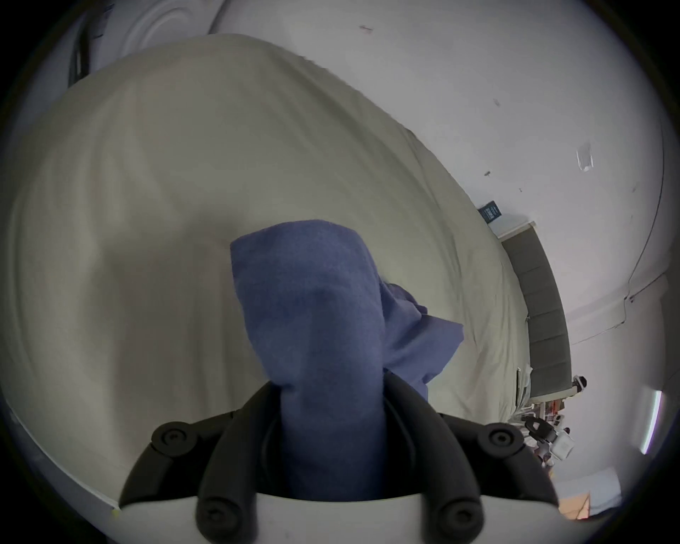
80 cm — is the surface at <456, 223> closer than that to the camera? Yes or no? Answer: yes
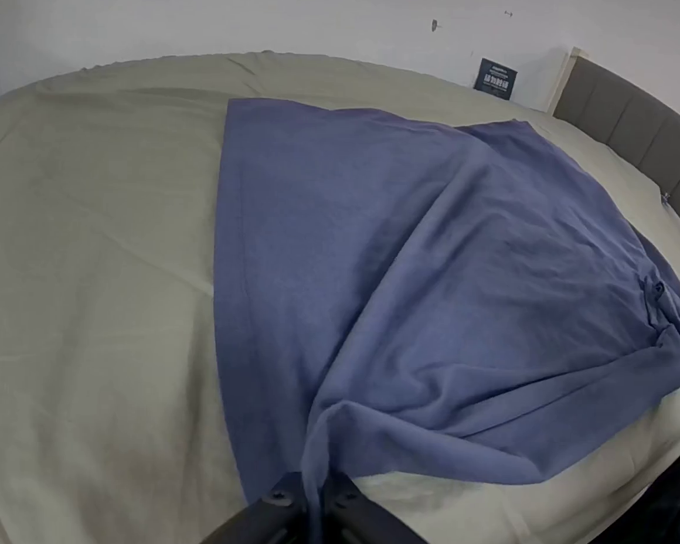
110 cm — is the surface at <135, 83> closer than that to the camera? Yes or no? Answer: yes
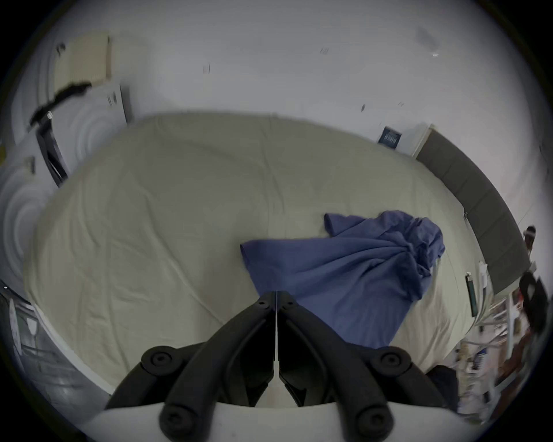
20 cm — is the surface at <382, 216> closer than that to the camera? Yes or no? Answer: no
